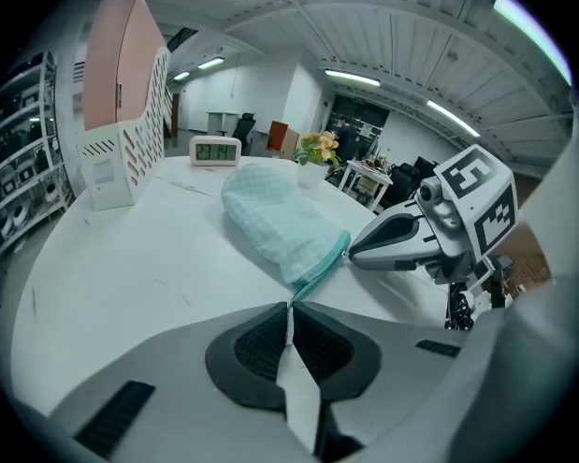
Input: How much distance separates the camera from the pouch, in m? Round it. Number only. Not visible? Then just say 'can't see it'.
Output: 0.17
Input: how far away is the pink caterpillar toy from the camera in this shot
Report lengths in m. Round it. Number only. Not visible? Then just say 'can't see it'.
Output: can't see it
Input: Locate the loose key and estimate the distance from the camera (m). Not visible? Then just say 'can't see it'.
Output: can't see it
